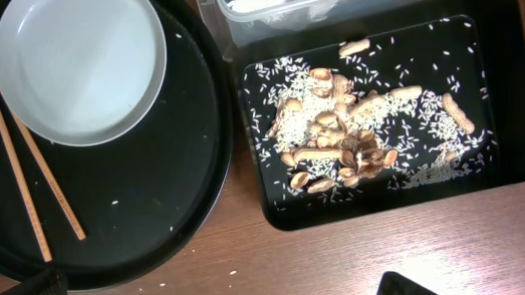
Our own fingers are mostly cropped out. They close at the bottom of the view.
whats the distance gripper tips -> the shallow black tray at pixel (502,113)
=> 38.8 centimetres
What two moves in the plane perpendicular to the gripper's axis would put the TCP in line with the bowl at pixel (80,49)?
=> left: 15.7 centimetres and up: 4.1 centimetres
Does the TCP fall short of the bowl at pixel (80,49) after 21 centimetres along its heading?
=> yes
